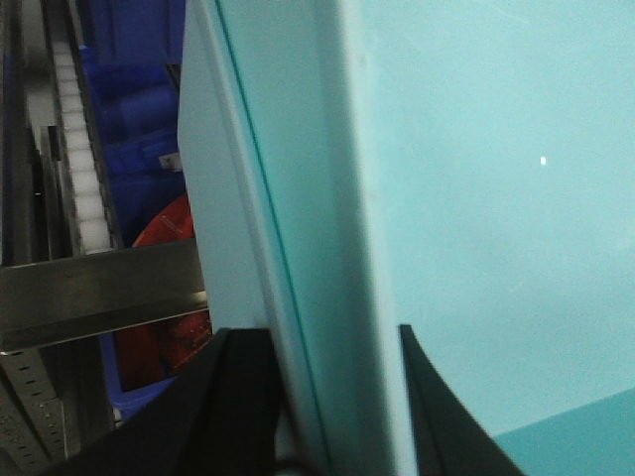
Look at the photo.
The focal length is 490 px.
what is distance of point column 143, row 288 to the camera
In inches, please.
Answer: 16.1 inches.
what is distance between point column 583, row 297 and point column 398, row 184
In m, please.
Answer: 0.114 meters.
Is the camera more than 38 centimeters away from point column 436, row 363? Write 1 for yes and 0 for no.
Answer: 0
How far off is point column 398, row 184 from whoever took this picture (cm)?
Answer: 17.5 centimeters.
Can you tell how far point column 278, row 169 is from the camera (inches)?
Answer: 3.9 inches.
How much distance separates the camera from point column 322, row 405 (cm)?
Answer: 9.1 centimeters.
